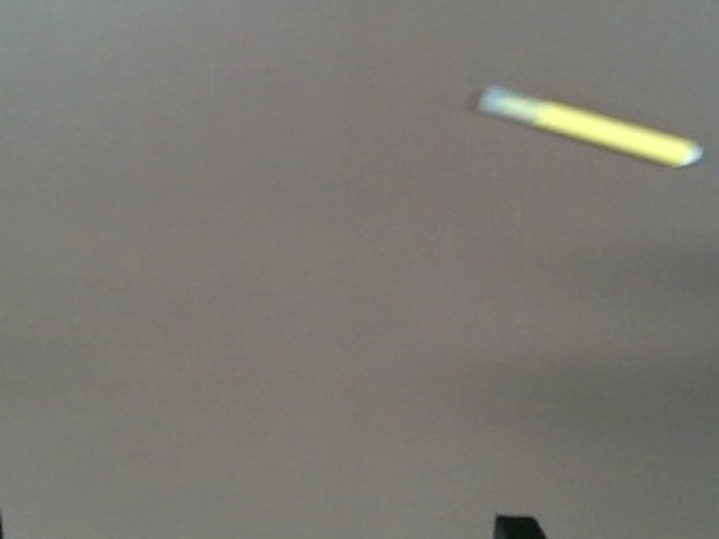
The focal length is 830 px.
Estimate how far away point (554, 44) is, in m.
0.505
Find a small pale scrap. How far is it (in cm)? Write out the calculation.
Location: (556, 119)
Edge pixels: (478, 97), (700, 158)
Span in pixels = √((700 - 478)² + (158 - 97)²) = 230 px
Physical span ≈ 14.0 cm
Depth = focal length × physical span / span in pixels = 830 × 14.0 / 230 = 50.5 cm
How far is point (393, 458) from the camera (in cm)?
57.0
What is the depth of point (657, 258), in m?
0.526
